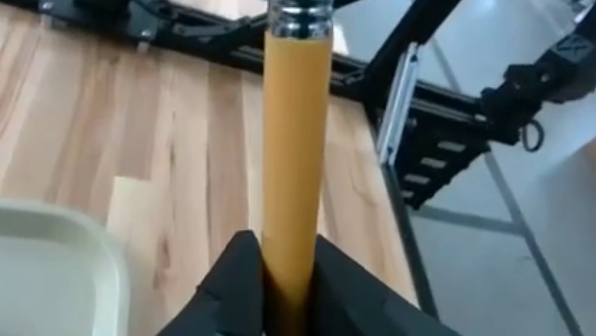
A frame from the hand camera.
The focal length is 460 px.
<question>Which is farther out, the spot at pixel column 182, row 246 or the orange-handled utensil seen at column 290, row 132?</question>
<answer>the spot at pixel column 182, row 246</answer>
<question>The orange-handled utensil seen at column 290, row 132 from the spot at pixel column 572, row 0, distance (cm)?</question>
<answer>~600.6 centimeters</answer>
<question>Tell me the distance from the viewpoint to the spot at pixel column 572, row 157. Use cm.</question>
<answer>~294.2 centimeters</answer>
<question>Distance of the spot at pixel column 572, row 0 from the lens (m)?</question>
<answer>~5.094 meters</answer>
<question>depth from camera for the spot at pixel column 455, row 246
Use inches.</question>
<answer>~76.0 inches</answer>
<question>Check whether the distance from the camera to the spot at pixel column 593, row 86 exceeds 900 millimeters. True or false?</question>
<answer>false</answer>
